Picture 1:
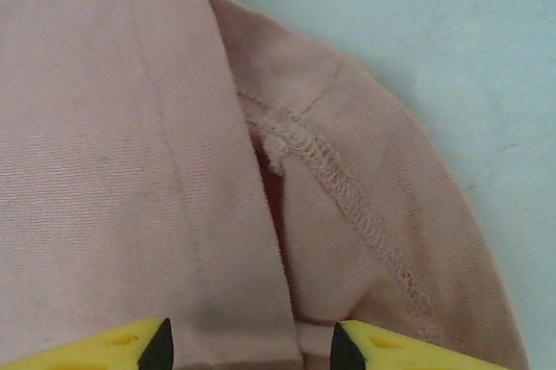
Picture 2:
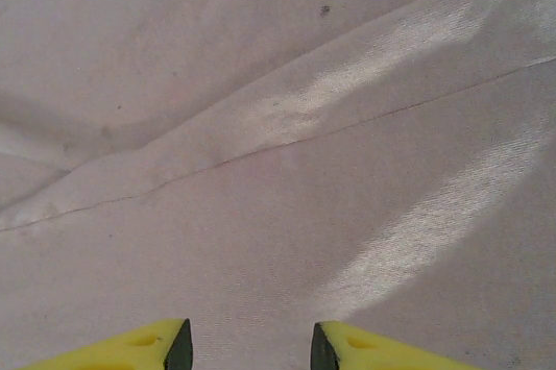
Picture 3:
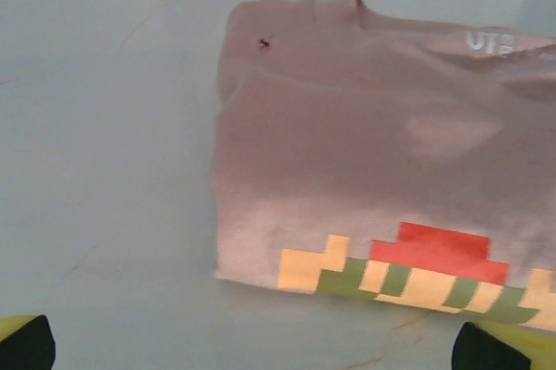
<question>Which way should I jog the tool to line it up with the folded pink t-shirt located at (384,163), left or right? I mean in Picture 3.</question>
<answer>right</answer>
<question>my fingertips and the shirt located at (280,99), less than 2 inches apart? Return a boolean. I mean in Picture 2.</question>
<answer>false</answer>
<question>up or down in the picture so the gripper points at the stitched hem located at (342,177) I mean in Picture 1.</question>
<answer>up</answer>
